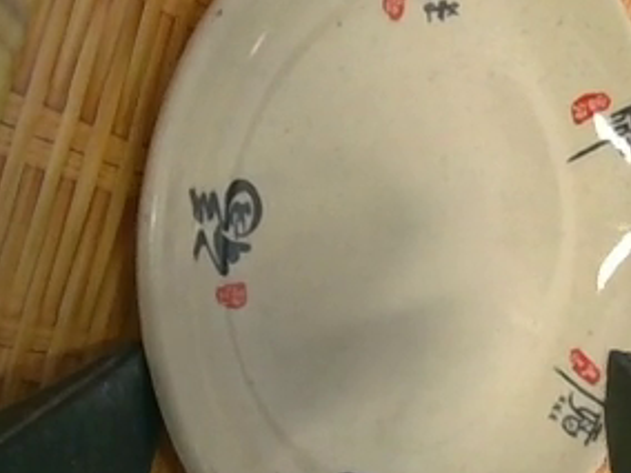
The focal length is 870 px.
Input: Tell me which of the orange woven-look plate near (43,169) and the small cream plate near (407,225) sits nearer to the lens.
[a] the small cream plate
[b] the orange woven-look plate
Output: b
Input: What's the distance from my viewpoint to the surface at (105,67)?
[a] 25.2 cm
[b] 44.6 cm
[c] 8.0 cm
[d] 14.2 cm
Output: d
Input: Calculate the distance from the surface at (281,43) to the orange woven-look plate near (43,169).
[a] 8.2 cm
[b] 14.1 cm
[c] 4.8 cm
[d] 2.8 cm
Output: c
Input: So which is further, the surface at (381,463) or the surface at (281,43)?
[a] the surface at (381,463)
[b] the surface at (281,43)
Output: a
